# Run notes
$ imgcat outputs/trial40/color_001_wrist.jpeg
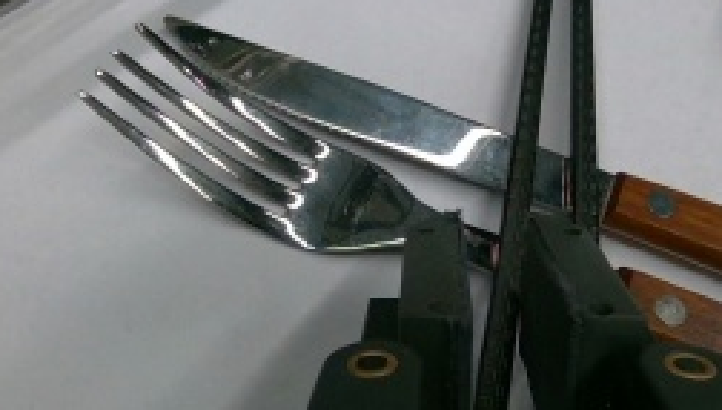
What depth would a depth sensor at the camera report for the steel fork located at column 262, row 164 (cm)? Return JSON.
{"estimate_cm": 13.6}
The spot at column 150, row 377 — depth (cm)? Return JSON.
{"estimate_cm": 11.8}
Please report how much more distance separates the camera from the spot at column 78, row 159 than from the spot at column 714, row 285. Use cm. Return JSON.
{"estimate_cm": 2.0}
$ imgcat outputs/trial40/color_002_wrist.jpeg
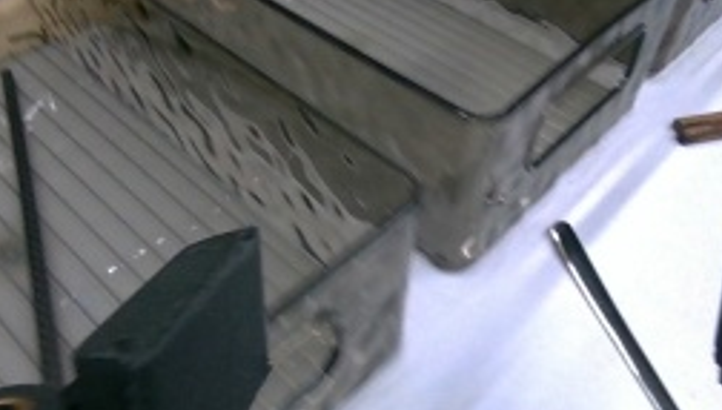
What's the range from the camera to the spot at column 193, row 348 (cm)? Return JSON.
{"estimate_cm": 7.5}
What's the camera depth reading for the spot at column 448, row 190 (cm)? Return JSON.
{"estimate_cm": 20.6}
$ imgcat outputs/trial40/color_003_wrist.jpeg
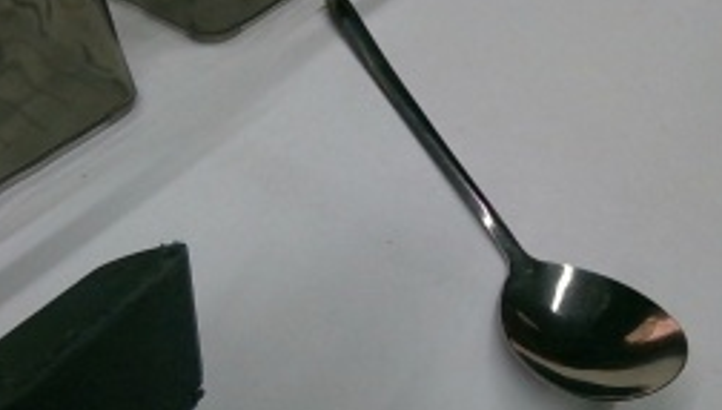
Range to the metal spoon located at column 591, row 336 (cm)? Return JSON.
{"estimate_cm": 13.7}
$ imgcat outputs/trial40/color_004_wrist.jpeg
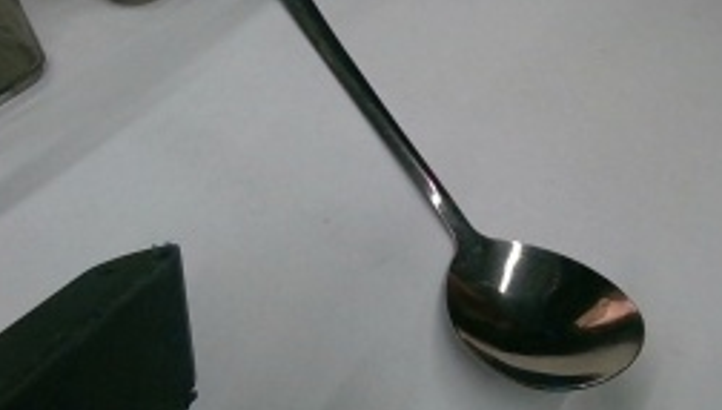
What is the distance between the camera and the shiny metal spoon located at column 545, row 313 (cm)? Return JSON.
{"estimate_cm": 12.9}
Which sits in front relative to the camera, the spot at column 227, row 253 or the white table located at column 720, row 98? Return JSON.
{"estimate": "spot at column 227, row 253"}
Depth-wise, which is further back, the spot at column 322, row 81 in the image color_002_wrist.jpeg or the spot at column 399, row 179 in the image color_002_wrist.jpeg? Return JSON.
{"estimate": "spot at column 322, row 81 in the image color_002_wrist.jpeg"}
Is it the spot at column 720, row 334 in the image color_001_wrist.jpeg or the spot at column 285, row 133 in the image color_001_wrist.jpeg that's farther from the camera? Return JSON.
{"estimate": "spot at column 285, row 133 in the image color_001_wrist.jpeg"}
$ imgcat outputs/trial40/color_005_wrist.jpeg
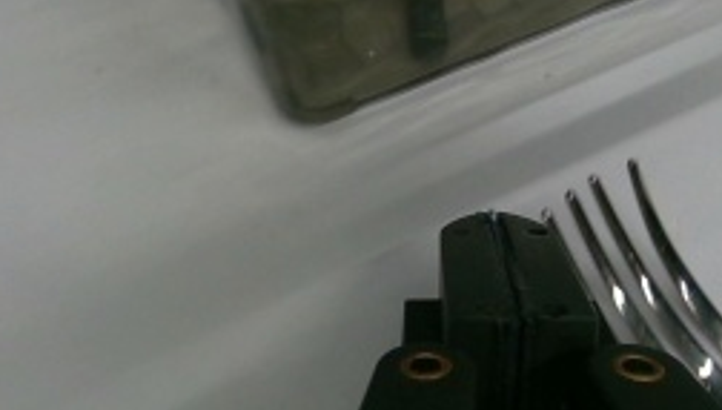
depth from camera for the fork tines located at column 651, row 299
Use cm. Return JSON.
{"estimate_cm": 11.3}
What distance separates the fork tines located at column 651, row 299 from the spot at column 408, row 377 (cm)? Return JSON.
{"estimate_cm": 6.7}
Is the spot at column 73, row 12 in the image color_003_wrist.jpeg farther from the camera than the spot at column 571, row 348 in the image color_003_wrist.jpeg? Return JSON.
{"estimate": true}
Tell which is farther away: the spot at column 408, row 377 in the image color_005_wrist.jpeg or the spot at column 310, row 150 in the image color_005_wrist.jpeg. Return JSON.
{"estimate": "spot at column 310, row 150 in the image color_005_wrist.jpeg"}
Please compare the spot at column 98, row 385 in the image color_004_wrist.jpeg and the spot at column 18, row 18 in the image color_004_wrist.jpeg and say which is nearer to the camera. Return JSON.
{"estimate": "spot at column 98, row 385 in the image color_004_wrist.jpeg"}
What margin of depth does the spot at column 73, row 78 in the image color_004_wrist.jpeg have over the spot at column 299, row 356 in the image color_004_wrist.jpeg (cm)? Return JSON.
{"estimate_cm": 5.3}
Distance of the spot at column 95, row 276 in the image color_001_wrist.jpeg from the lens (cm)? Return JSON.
{"estimate_cm": 12.8}
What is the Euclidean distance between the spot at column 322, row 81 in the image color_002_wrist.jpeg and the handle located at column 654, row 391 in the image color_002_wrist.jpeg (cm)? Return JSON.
{"estimate_cm": 15.7}
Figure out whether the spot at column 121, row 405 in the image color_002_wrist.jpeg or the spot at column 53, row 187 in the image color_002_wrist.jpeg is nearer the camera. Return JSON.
{"estimate": "spot at column 121, row 405 in the image color_002_wrist.jpeg"}
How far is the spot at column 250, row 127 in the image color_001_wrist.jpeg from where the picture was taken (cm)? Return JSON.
{"estimate_cm": 14.1}
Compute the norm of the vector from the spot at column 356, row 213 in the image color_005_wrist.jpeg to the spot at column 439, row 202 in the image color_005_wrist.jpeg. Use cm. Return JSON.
{"estimate_cm": 1.7}
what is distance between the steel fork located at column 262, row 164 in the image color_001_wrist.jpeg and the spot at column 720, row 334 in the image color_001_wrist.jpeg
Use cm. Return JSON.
{"estimate_cm": 9.7}
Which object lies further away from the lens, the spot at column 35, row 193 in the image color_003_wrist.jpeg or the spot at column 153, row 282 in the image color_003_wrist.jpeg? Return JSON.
{"estimate": "spot at column 35, row 193 in the image color_003_wrist.jpeg"}
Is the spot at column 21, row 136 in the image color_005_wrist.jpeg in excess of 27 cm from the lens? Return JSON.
{"estimate": false}
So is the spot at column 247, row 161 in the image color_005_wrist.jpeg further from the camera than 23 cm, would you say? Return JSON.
{"estimate": false}
